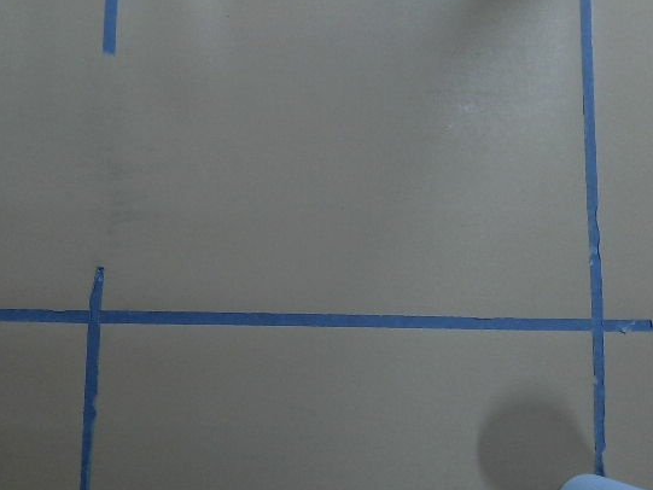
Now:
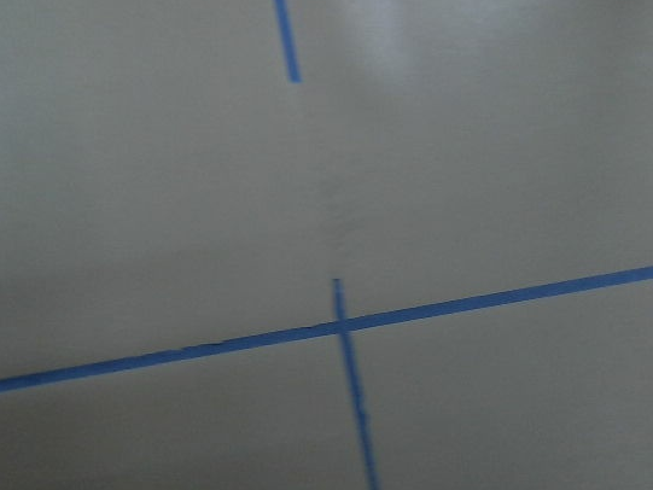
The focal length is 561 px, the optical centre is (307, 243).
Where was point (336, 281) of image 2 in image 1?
[99, 270]
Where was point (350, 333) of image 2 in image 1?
[99, 326]
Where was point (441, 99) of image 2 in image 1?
[252, 106]
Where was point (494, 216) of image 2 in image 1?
[275, 236]
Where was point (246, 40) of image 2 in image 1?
out of view
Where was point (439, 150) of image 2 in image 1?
[238, 158]
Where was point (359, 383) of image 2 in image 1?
[96, 378]
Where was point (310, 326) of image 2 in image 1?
[59, 310]
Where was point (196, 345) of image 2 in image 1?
out of view
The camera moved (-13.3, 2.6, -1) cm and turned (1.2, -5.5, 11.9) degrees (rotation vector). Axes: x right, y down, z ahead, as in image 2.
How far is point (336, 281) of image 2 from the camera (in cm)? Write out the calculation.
Same point in image 1: (99, 270)
Lens distortion: small
With the camera's turn undone = (99, 270) rotated by (-1.2, 5.5, -11.9) degrees = (168, 316)
Disparity in x = 168 − 336 = -168 px
Pixels from centre = 168 − 307 = -139 px
Depth = (focal length × move right − pixels from centre × move ahead) ÷ disparity = (561 × (-13.3) − (-139) × (-1)) ÷ (-168) = (-7461.3 − 139) ÷ (-168) = -7600.3 ÷ (-168) = 45.2 cm
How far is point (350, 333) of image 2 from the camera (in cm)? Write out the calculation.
Same point in image 1: (99, 326)
Lens distortion: small
With the camera's turn undone = (99, 326) rotated by (-1.2, 5.5, -11.9) degrees = (179, 370)
Disparity in x = 179 − 350 = -171 px
Pixels from centre = 179 − 307 = -128 px
Depth = (focal length × move right − pixels from centre × move ahead) ÷ disparity = (561 × (-13.3) − (-128) × (-1)) ÷ (-171) = (-7461.3 − 128) ÷ (-171) = -7589.3 ÷ (-171) = 44.4 cm
